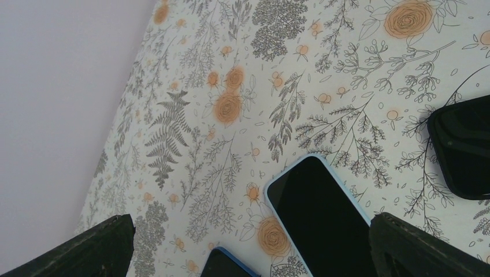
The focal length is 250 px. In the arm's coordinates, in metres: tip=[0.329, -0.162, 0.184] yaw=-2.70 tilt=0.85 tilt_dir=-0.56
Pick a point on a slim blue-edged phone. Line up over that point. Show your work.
Slim blue-edged phone: at (322, 217)
Going straight down, the gripper lands at: (344, 211)
Error right in the picture: about -0.021 m
Error up in the picture: about -0.005 m
Picture right, in the arm's axes = (cos(yaw), sin(yaw)) = (cos(-2.70), sin(-2.70)) = (-0.904, -0.427)
Picture up, in the arm's axes = (-sin(yaw), cos(yaw)) = (0.427, -0.904)
Move = error right * picture right + error up * picture up = -0.021 * (-0.904, -0.427) + (-0.005) * (0.427, -0.904) = (0.017, 0.013) m
Target = tip + move = (0.329, -0.162) + (0.017, 0.013) = (0.346, -0.149) m
Length of the move = sqrt(0.017^2 + 0.013^2) = 0.021 m
Lined up before the move (within 0.02 m)? 0.021 >= 0.02, so no
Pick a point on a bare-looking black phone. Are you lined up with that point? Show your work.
Bare-looking black phone: at (458, 123)
Going straight down, the gripper lands at: (344, 211)
Error right in the picture: about 0.095 m
Error up in the picture: about 0.069 m
Picture right, in the arm's axes = (cos(yaw), sin(yaw)) = (cos(-2.70), sin(-2.70)) = (-0.904, -0.427)
Picture up, in the arm's axes = (-sin(yaw), cos(yaw)) = (0.427, -0.904)
Move = error right * picture right + error up * picture up = 0.095 * (-0.904, -0.427) + 0.069 * (0.427, -0.904) = (-0.056, -0.103) m
Target = tip + move = (0.329, -0.162) + (-0.056, -0.103) = (0.273, -0.265) m
Length of the move = sqrt((-0.056)^2 + (-0.103)^2) = 0.117 m
Lined up (within 0.02 m)? 0.117 >= 0.02, so no
